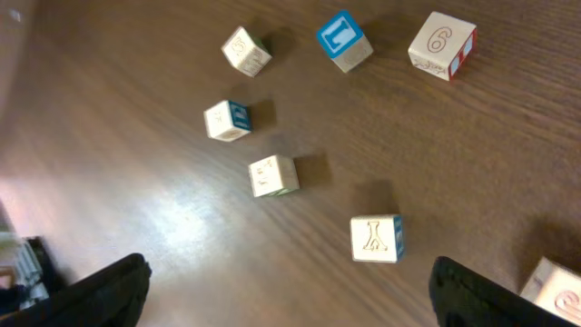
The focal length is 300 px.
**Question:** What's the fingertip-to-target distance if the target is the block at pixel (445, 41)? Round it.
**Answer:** 19 cm.

